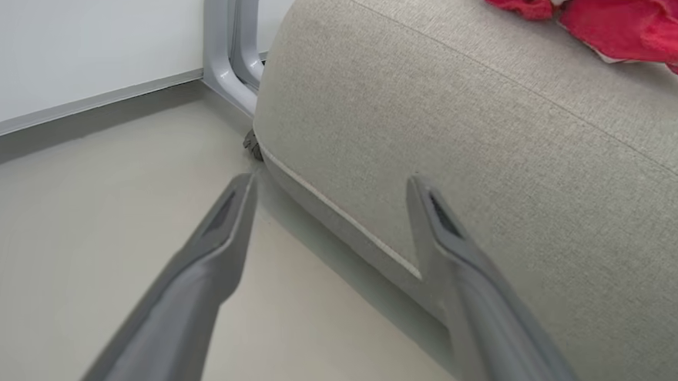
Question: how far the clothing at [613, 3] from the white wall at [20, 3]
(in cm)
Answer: 58.4

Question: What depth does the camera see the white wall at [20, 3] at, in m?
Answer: 0.381

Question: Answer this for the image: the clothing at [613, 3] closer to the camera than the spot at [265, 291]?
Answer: Yes

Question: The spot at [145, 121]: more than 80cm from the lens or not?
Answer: No

